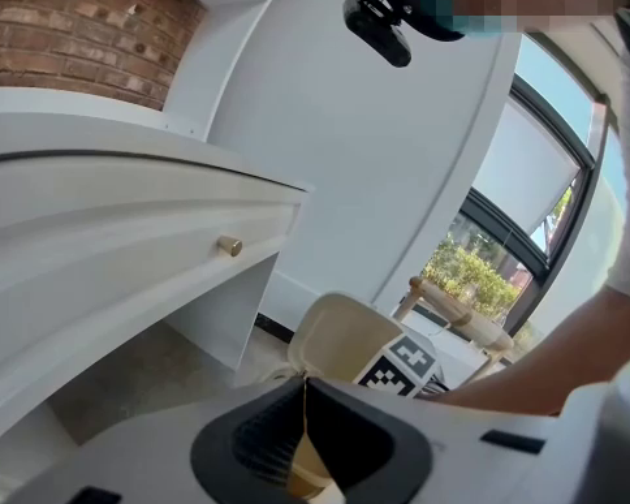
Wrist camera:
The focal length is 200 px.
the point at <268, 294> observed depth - 93cm
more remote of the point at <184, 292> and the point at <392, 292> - the point at <392, 292>
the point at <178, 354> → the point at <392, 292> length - 96cm
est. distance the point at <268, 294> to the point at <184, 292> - 78cm
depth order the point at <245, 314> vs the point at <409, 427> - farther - the point at <245, 314>
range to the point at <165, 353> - 62cm
